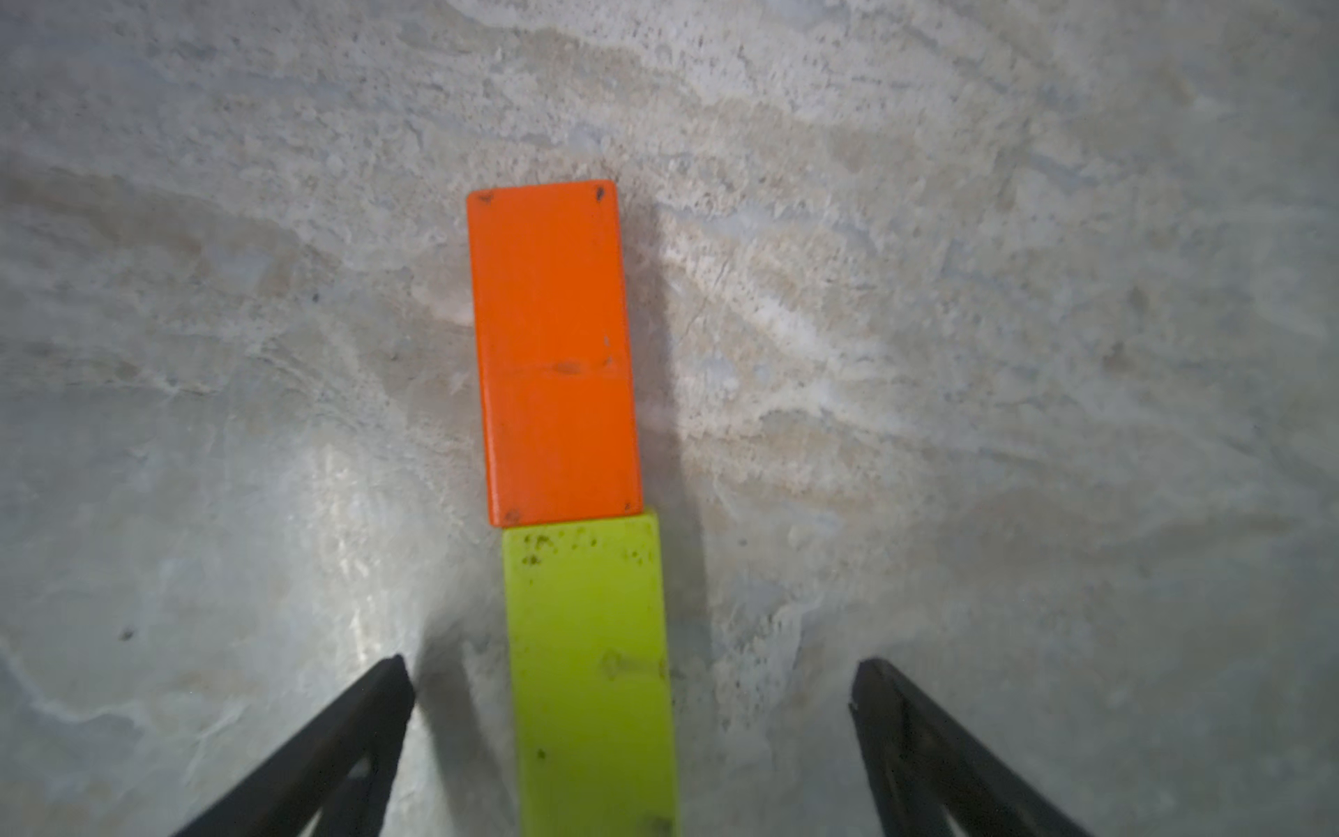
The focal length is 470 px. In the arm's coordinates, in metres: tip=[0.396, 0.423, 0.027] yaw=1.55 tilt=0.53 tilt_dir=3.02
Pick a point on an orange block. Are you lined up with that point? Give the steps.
Orange block: at (546, 259)
Spot straight below the gripper: (643, 686)
Error right in the picture ~ -0.020 m
Error up in the picture ~ 0.079 m
Picture right, in the arm's axes = (cos(yaw), sin(yaw)) = (cos(1.55), sin(1.55)) = (0.021, 1.000)
Picture up, in the arm's axes = (-sin(yaw), cos(yaw)) = (-1.000, 0.021)
Move = error right * picture right + error up * picture up = -0.020 * (0.021, 1.000) + 0.079 * (-1.000, 0.021) = (-0.079, -0.018) m
New position = tip + move = (0.396, 0.423) + (-0.079, -0.018) = (0.317, 0.405) m
Length of the move = sqrt((-0.079)**2 + (-0.018)**2) = 0.081 m
Lined up (within 0.02 m)? 0.081 >= 0.02, so no
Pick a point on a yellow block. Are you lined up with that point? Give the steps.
Yellow block: at (583, 570)
Spot straight below the gripper: (643, 686)
Error right in the picture ~ -0.011 m
Error up in the picture ~ 0.023 m
Picture right, in the arm's axes = (cos(yaw), sin(yaw)) = (cos(1.55), sin(1.55)) = (0.021, 1.000)
Picture up, in the arm's axes = (-sin(yaw), cos(yaw)) = (-1.000, 0.021)
Move = error right * picture right + error up * picture up = -0.011 * (0.021, 1.000) + 0.023 * (-1.000, 0.021) = (-0.023, -0.011) m
New position = tip + move = (0.396, 0.423) + (-0.023, -0.011) = (0.373, 0.412) m
Length of the move = sqrt((-0.023)**2 + (-0.011)**2) = 0.025 m
Lined up (within 0.02 m)? 0.025 >= 0.02, so no
